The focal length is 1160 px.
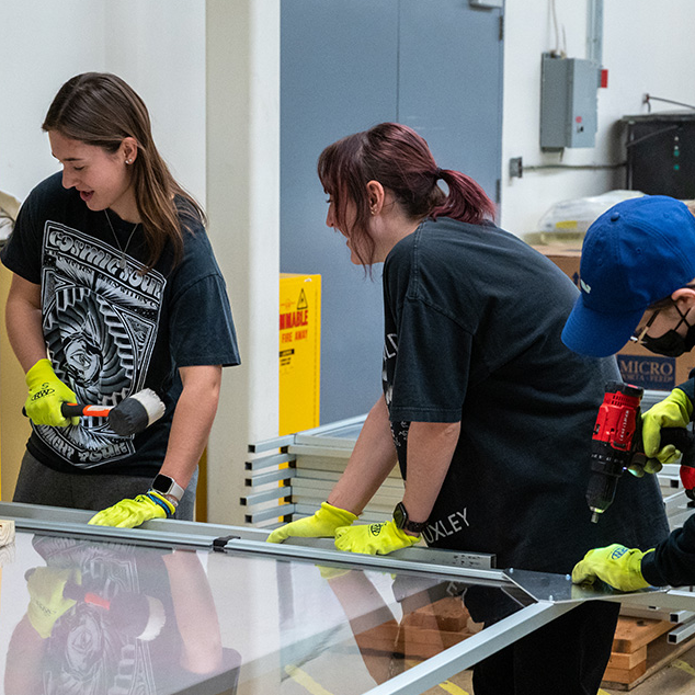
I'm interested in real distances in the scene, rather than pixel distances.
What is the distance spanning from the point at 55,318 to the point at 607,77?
6.17 meters

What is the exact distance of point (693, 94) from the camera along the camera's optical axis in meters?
9.19

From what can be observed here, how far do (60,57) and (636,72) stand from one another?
16.3ft

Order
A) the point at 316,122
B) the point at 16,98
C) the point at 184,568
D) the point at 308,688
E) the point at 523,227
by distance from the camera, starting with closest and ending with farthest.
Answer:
the point at 308,688 < the point at 184,568 < the point at 16,98 < the point at 316,122 < the point at 523,227

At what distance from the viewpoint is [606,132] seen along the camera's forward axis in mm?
8034

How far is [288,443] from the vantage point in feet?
12.6

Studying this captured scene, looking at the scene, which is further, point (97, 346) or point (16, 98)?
point (16, 98)

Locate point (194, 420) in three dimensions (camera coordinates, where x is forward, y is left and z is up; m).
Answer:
(2.43, 0.32, -0.15)

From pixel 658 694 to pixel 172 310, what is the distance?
235cm

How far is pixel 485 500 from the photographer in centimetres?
213

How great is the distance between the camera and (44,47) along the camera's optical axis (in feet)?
15.0

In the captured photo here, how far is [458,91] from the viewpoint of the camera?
6.35m

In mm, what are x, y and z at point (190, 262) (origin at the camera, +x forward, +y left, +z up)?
(2430, 330, 178)

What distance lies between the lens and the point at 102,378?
250 centimetres

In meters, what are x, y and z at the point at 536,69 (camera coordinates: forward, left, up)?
(7.16, -1.17, 1.72)

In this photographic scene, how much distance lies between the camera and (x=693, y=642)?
433cm

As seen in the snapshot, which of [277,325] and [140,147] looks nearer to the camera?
[140,147]

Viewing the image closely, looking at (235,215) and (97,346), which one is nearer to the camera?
(97,346)

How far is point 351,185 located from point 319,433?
193 cm

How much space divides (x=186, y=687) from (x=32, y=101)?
11.3 feet

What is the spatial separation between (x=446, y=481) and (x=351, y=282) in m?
3.56

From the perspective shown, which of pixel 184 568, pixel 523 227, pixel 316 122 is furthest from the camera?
pixel 523 227

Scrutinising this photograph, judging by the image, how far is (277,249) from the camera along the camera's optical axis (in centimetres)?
471
